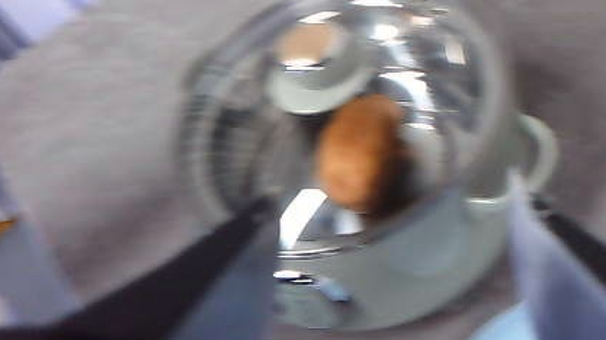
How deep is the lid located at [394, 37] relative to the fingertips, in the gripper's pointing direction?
About 38.3 cm
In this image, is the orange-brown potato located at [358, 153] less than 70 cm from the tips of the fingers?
Yes
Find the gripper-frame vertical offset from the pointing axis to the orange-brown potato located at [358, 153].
Down by 14.2 cm
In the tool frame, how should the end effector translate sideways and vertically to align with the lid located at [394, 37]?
Left by 0.4 cm / down by 8.4 cm
